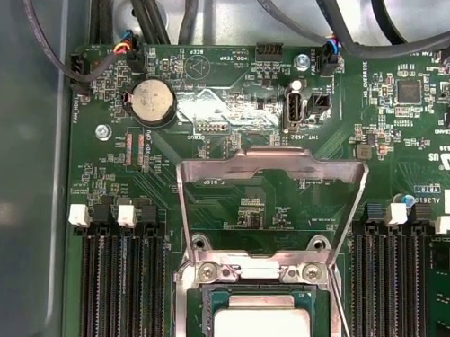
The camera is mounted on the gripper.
At which pixel can you see a thin locking lever, and how far away, in cm? Format: JSON
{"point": [348, 332], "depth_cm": 15.2}
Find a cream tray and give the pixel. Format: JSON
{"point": null}
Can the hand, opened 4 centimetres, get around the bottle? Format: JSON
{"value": null}
Give me the depth of the coin battery. Report lengths in cm. Format: JSON
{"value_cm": 16.4}
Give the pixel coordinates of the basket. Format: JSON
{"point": null}
